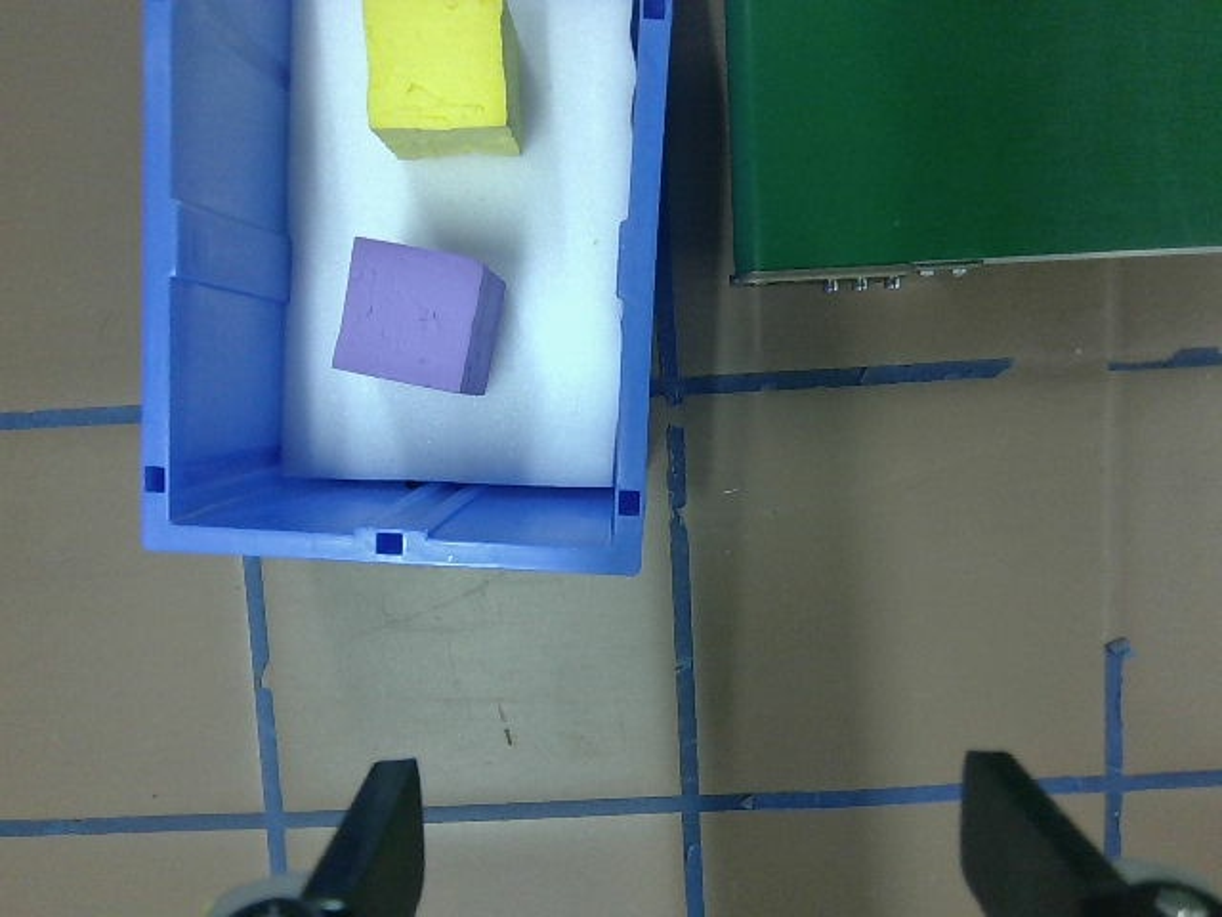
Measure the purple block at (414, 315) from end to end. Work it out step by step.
Actual size ≈ 7.0 cm
Opposite edges: (346, 303), (495, 330)
Apparent size = √((495 − 346)² + (330 − 303)²) = 151 px
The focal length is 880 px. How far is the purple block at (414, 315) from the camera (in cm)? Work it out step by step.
Distance from the camera = focal length × actual size / apparent size = 880 × 7.0 / 151 = 40.8 cm
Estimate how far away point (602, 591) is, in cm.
49.4
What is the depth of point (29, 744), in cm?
51.5
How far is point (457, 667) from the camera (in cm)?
50.2
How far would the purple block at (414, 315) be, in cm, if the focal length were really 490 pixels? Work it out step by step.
Distance from the camera = focal length × actual size / apparent size = 490 × 7.0 / 151 = 22.7 cm
